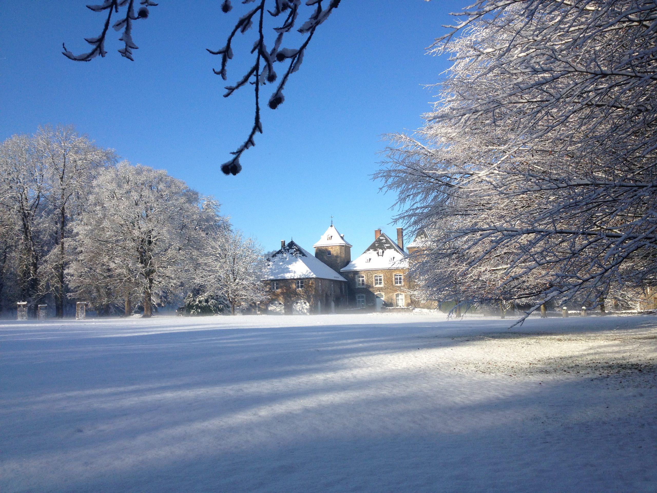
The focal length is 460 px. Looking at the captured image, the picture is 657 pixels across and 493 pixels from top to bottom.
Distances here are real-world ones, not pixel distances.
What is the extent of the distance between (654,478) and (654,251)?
4916mm

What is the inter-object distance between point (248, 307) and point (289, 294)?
526cm

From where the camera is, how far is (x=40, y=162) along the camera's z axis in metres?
32.7

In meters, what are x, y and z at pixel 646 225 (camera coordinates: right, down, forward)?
(3.52, -0.23, 5.12)

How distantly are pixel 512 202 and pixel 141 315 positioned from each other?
96.7 feet

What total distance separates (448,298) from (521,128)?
8.23m

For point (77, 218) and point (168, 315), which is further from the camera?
point (168, 315)

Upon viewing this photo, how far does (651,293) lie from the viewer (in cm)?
1384

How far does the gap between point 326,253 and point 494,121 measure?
4912 cm

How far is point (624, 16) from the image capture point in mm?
4629

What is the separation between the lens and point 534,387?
7691 millimetres

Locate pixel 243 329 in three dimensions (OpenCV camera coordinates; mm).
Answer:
(-3554, 3479, 19328)

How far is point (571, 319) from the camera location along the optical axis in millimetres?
23484

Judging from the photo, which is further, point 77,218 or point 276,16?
point 77,218

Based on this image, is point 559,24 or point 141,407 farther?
point 141,407

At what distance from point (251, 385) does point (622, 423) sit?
5431mm

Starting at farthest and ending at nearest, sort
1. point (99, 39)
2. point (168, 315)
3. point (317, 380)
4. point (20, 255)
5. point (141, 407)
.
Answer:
point (168, 315), point (20, 255), point (317, 380), point (141, 407), point (99, 39)

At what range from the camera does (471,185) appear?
9.15m

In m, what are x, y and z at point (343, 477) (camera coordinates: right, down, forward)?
(0.13, 2.08, 4.17)

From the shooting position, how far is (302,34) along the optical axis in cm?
195

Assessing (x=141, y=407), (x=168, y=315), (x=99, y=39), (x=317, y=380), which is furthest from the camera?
(x=168, y=315)

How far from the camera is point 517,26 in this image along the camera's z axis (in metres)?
8.20

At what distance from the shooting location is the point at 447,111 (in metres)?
7.44
